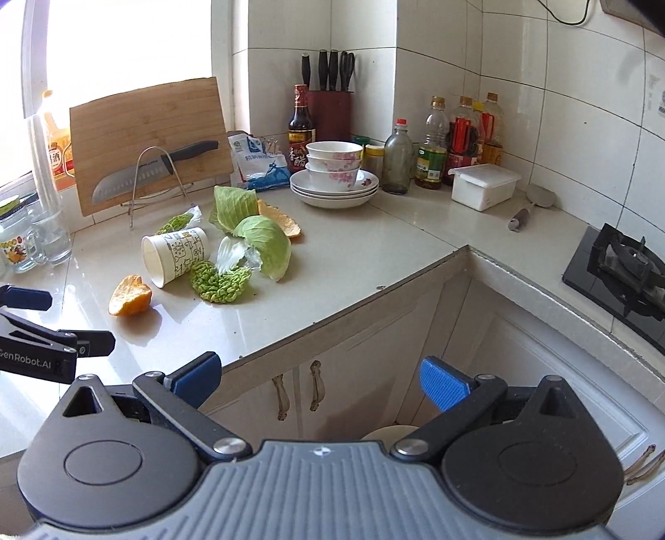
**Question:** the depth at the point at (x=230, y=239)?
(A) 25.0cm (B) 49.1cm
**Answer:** B

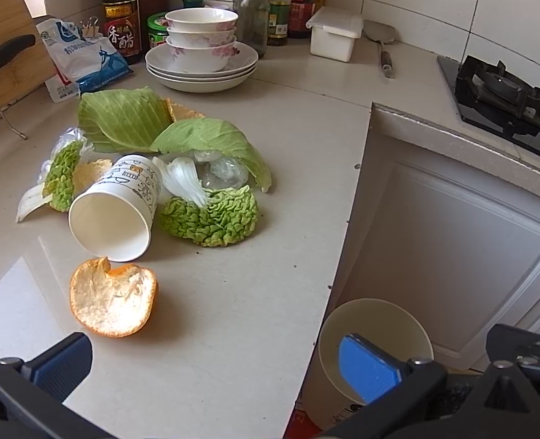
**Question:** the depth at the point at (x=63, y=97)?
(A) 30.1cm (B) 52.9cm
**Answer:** B

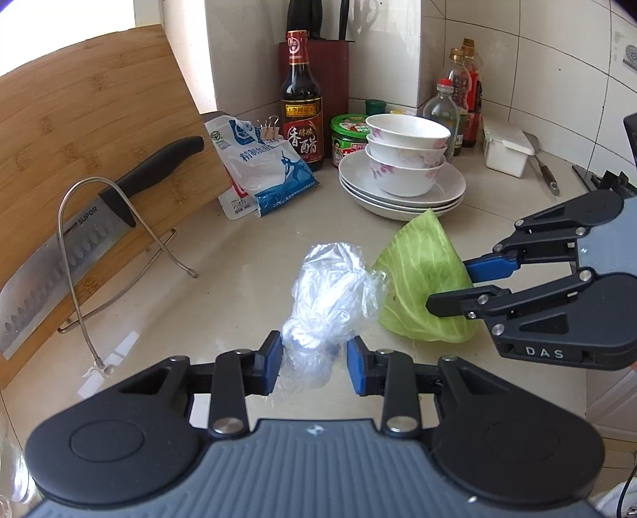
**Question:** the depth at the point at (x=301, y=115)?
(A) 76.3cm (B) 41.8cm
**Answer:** B

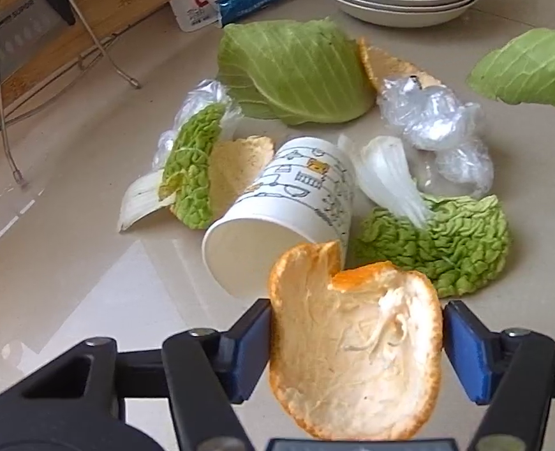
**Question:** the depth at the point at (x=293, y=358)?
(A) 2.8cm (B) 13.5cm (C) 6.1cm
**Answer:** B

